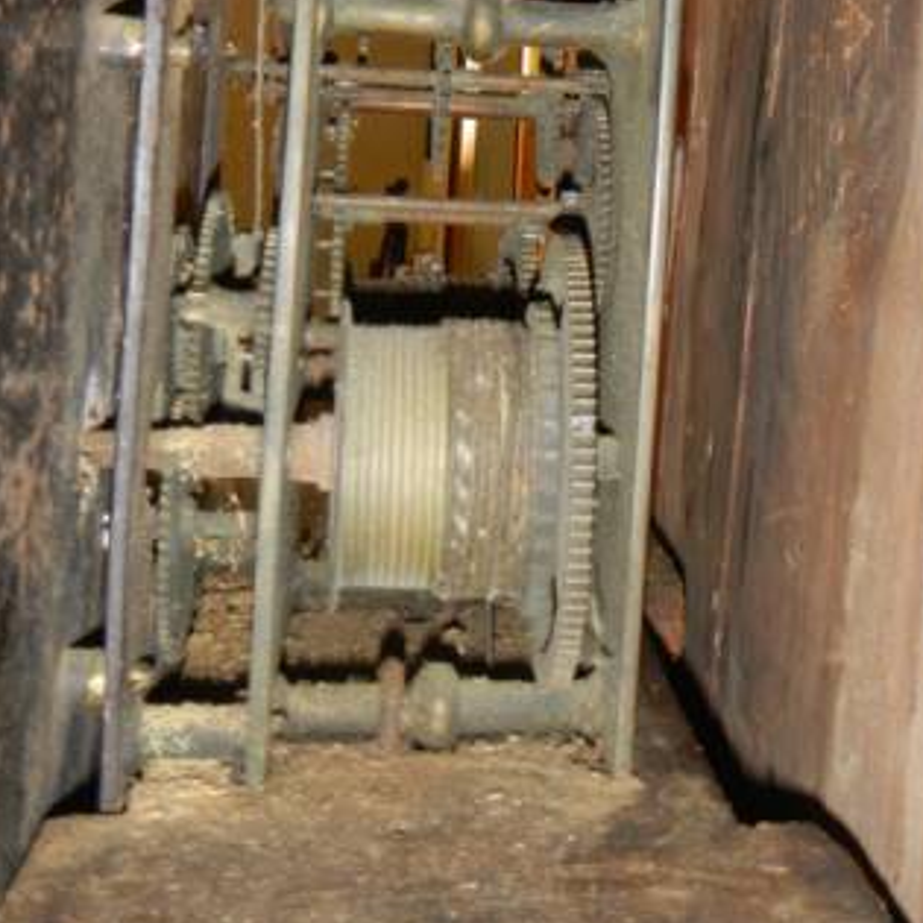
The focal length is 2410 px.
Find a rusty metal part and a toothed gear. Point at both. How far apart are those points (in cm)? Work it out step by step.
Rusty metal part: at (142, 303), depth ≈ 38.0 cm
Toothed gear: at (575, 455), depth ≈ 40.7 cm
Offset across the image ≈ 7.3 cm
Depth offset = 40.7 - 38.0 = 2.7 cm
Distance = √(offset across the image² + depth offset²) = √(7.3² + 2.7²) = 7.8 cm
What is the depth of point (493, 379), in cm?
41.8
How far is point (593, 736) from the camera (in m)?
0.42
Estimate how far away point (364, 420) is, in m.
0.41
